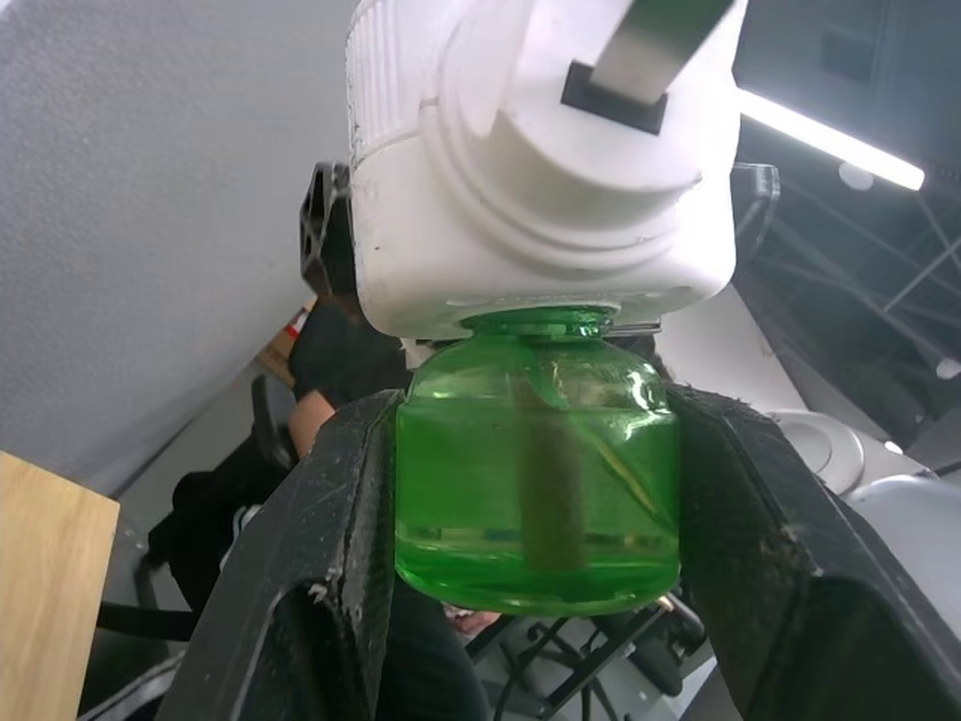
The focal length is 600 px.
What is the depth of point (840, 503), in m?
0.066
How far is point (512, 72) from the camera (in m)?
0.065
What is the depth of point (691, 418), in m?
0.085
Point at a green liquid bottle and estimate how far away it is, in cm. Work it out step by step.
Pixel: (538, 428)
Edge pixels: (397, 461), (677, 461)
Apparent size = 677 - 397 = 280 px
True size ≈ 4.1 cm
Depth = focal length × true size / apparent size = 600 × 4.1 / 280 = 8.8 cm
